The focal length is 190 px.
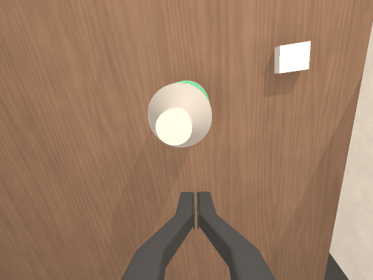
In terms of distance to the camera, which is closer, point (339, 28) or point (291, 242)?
point (339, 28)

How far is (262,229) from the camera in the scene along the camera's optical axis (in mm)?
356

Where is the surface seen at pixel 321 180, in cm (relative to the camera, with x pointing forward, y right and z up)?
(31.3, 23.0, -7.0)

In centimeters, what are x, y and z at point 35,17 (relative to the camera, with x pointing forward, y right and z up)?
(26.9, -20.5, 16.6)

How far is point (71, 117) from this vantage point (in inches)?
12.29

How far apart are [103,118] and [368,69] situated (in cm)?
72.5

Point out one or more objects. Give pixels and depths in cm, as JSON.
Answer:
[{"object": "block", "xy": [292, 57], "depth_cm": 24.2}, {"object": "bottle", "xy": [176, 118], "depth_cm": 15.3}]

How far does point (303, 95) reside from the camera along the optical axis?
272mm

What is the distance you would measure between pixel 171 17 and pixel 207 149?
7.60 inches

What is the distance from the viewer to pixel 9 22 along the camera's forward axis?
274 millimetres

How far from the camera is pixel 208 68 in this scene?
27.2 cm

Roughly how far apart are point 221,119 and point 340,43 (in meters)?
0.183

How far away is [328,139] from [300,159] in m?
0.051

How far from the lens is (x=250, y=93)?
0.278 m

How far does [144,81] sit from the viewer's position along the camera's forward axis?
285mm

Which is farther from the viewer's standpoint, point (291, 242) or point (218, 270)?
point (218, 270)

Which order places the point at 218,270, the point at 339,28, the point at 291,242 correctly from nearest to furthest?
the point at 339,28 < the point at 291,242 < the point at 218,270

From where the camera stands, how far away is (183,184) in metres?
0.336
